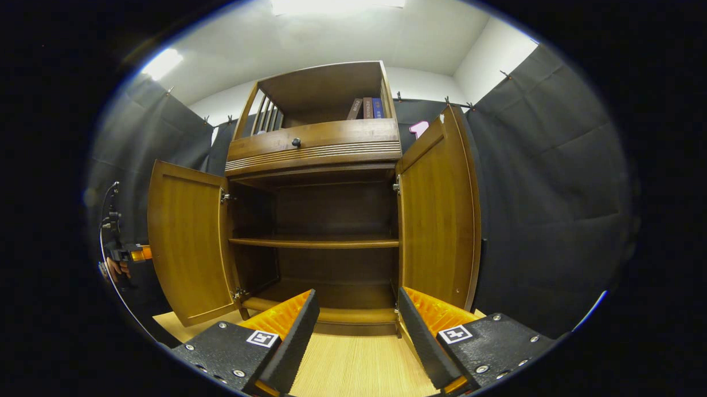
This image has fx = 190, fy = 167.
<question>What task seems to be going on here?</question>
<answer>Opening or closing cabinet doors</answer>
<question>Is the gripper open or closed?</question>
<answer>The gripper is open.</answer>
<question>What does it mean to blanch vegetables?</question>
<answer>Boil briefly, then cool in ice water</answer>
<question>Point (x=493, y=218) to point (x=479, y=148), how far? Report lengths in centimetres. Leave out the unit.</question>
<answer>54.5</answer>
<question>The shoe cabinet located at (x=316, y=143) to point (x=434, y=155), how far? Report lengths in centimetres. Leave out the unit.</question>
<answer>36.0</answer>
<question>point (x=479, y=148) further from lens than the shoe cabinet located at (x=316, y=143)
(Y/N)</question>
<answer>Y</answer>
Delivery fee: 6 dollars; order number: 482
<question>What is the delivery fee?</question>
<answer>The delivery fee is 6 dollars.</answer>
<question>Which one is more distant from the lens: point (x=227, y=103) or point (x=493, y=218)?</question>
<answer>point (x=227, y=103)</answer>
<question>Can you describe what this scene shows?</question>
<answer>A wooden piece of furniture stands on a light wood surface with both of its doors swung open, showing empty shelves inside. A few books sit in the open compartment at the top, and dark cloth hangs around the area. Two gripper fingers with orange and black parts reach in from the bottom of the view.</answer>
